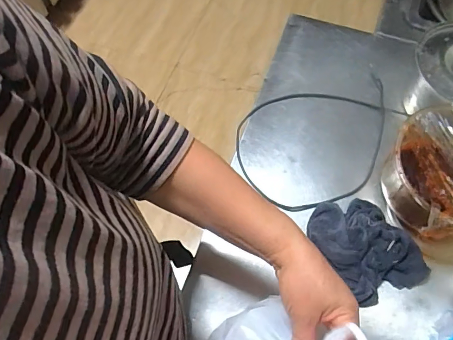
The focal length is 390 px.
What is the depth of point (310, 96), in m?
0.628
